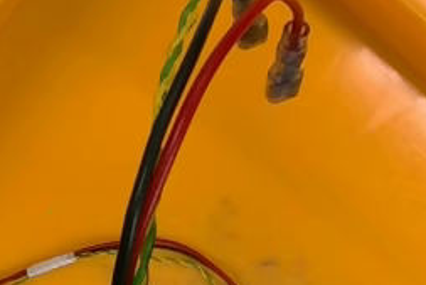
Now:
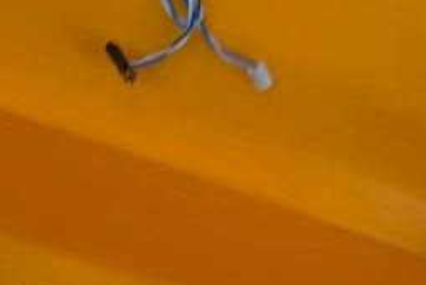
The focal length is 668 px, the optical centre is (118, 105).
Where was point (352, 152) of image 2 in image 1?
out of view
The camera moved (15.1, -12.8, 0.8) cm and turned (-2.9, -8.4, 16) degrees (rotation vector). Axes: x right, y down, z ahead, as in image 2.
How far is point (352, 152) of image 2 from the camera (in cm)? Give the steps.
Same point in image 1: out of view, so can't triangulate
Depth ≈ 23.3 cm
